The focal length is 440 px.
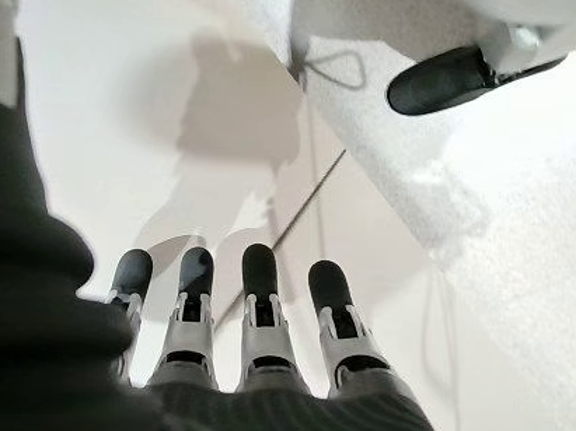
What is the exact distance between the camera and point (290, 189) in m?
0.319

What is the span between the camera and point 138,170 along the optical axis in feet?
0.588

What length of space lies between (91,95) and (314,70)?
0.440 m

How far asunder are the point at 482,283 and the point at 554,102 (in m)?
0.234

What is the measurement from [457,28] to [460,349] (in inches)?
13.85

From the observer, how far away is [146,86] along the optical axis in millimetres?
223

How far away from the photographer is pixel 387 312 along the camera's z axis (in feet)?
1.124

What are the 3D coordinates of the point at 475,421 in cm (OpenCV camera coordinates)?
(12.8, 14.5, 36.3)

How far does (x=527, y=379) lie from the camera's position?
672 millimetres

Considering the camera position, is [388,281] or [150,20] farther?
[388,281]

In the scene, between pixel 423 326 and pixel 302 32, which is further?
pixel 302 32

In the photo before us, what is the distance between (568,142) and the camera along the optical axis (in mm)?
562

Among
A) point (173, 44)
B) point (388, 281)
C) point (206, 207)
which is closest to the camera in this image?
point (206, 207)

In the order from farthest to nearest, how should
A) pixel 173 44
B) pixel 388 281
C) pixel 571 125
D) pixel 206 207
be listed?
1. pixel 571 125
2. pixel 388 281
3. pixel 173 44
4. pixel 206 207

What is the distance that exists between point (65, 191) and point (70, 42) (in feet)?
0.291

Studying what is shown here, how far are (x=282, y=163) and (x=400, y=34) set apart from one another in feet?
1.032

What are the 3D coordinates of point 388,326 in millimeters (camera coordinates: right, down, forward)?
(66, 75, 328)

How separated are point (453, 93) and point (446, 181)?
0.114 m

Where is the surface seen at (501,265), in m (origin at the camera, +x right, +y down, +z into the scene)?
(0.259, 0.059, 0.624)

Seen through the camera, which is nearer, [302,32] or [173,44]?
[173,44]

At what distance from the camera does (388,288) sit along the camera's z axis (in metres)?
0.376

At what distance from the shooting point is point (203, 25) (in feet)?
1.176

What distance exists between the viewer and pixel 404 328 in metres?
0.352
